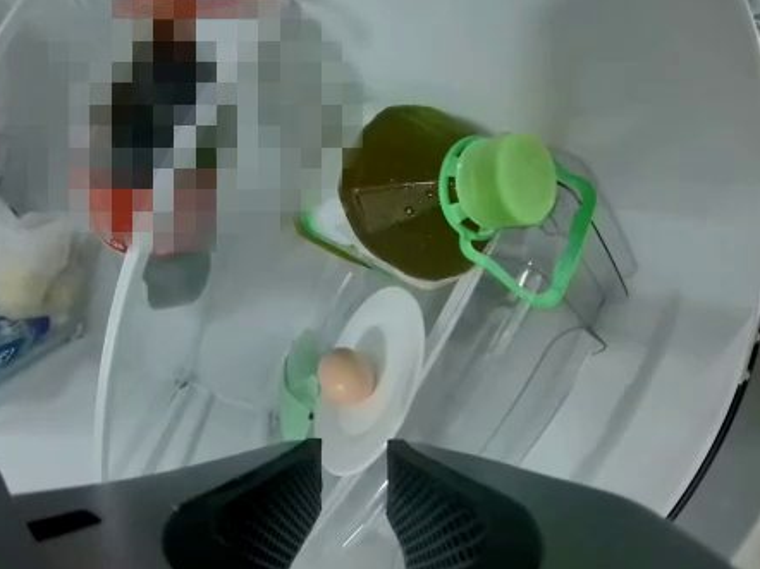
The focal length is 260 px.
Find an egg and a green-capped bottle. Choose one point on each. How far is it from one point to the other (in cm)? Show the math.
Egg: pixel (346, 375), depth ≈ 18.3 cm
Green-capped bottle: pixel (446, 196), depth ≈ 8.7 cm
Offset in the image plane ≈ 9.3 cm
Depth offset = 18.3 - 8.7 = 9.6 cm
Distance = √(offset in the image plane² + depth offset²) = √(9.3² + 9.6²) = 13.4 cm
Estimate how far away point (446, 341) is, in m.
0.152
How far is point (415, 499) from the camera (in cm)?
8.2
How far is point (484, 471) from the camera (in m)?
0.071
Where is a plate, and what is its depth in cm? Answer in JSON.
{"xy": [394, 339], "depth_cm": 18.4}
